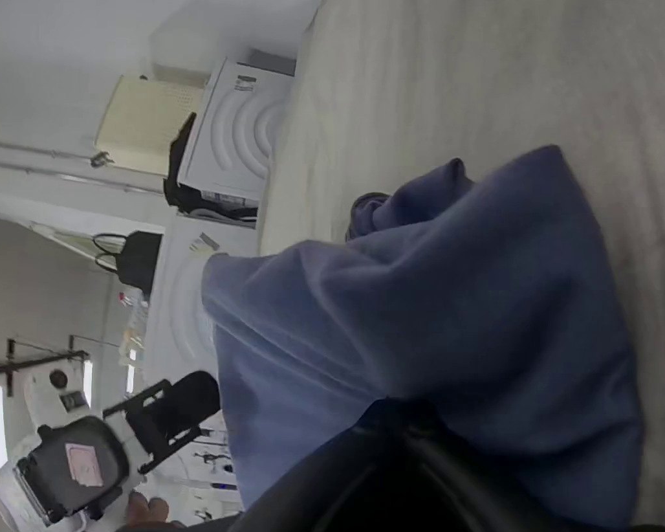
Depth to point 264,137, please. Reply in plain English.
It's roughly 1.29m from the lens.
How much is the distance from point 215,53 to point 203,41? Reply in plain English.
Estimated: 0.09m.
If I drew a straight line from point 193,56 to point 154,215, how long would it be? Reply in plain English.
Looks like 0.92m.
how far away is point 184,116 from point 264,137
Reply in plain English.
roughly 0.48m
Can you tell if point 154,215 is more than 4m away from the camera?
no
